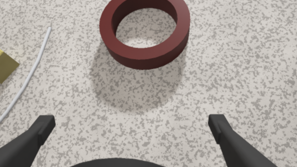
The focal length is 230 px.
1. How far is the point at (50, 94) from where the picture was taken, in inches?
About 10.3 inches.
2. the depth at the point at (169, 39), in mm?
About 246 millimetres.
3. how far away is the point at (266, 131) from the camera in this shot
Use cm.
About 22.0 centimetres.
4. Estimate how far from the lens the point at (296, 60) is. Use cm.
About 24.6 centimetres.
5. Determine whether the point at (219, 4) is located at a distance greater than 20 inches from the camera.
No.
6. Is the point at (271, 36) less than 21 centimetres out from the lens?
No.
